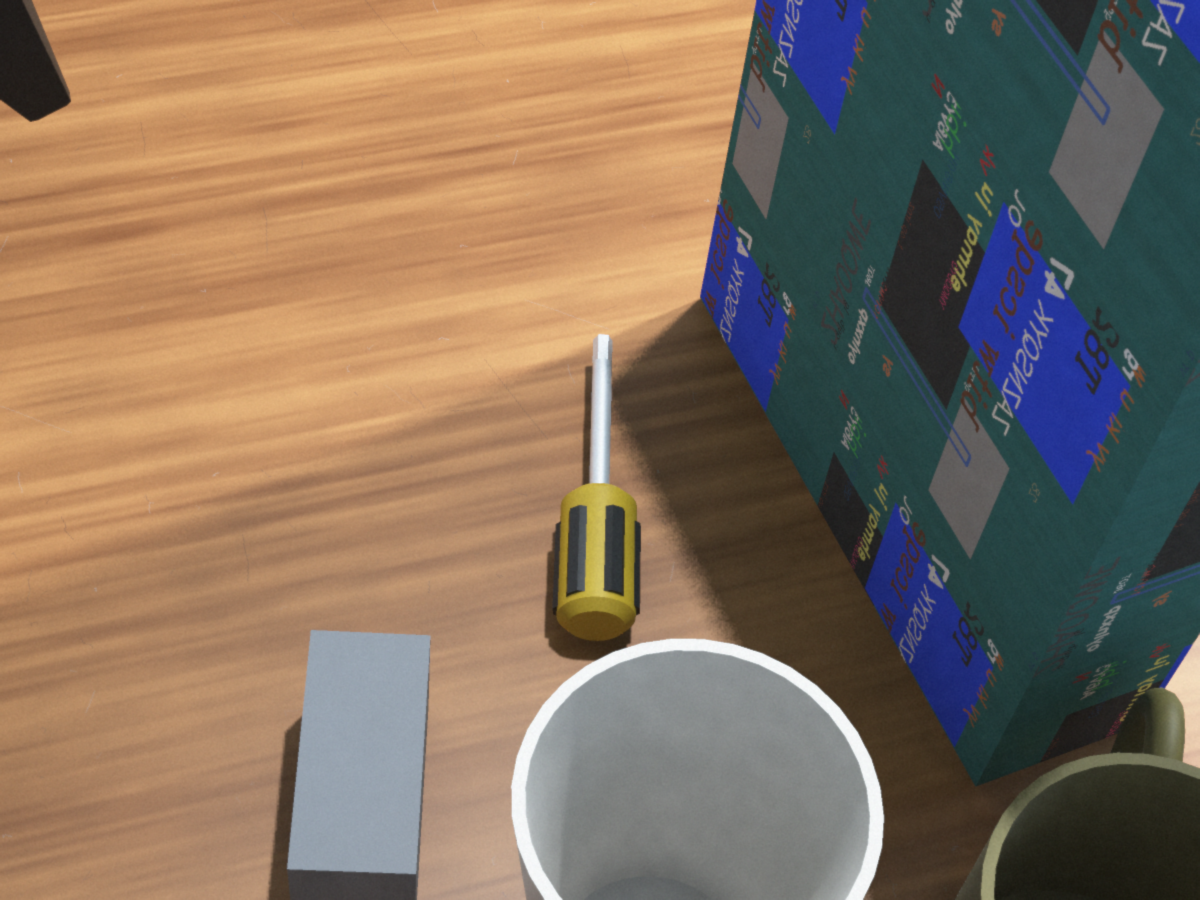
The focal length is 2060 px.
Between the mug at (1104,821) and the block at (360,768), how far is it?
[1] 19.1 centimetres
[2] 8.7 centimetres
[1]
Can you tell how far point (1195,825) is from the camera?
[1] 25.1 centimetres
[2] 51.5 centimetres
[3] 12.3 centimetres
[2]
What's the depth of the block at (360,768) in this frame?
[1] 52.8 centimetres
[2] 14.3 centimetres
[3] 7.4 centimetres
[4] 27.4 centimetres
[1]
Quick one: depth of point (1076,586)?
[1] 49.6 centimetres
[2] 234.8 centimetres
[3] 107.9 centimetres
[1]
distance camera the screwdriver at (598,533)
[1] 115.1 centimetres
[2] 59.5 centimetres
[2]
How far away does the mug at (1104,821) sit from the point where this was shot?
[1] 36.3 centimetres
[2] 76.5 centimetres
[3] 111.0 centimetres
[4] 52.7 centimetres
[4]
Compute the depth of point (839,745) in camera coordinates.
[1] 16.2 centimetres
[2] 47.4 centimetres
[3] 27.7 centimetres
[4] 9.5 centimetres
[2]
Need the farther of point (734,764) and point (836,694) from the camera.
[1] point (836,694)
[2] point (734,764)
[1]
